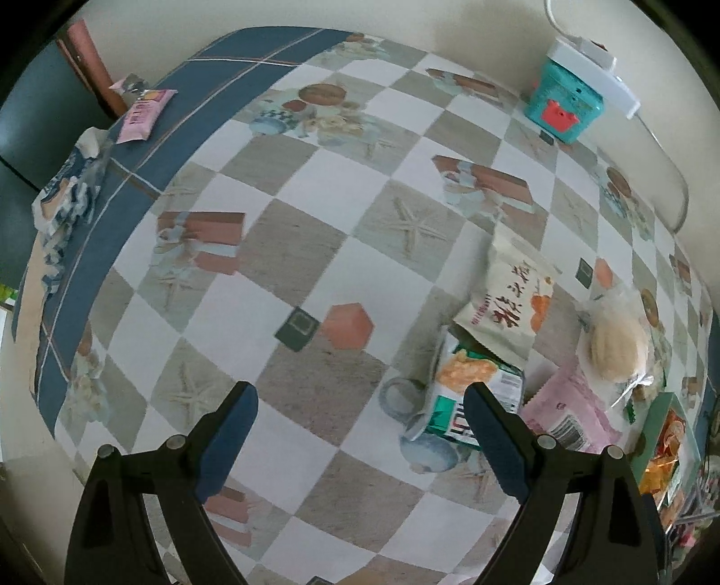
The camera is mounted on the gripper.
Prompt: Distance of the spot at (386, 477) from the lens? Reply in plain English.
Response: The distance between the lens and the spot at (386, 477) is 15.1 centimeters.

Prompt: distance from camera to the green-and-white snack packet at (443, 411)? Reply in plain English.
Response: The range from the camera to the green-and-white snack packet at (443, 411) is 13.4 centimeters.

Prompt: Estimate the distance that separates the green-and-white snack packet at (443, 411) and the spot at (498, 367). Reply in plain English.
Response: distance from the green-and-white snack packet at (443, 411) to the spot at (498, 367) is roughly 4.2 centimeters

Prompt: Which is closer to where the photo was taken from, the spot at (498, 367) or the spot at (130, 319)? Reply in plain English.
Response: Out of the spot at (498, 367) and the spot at (130, 319), closest to the camera is the spot at (498, 367).

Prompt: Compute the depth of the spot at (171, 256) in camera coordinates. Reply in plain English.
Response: As far as I can tell, the spot at (171, 256) is 17.9 centimeters from the camera.

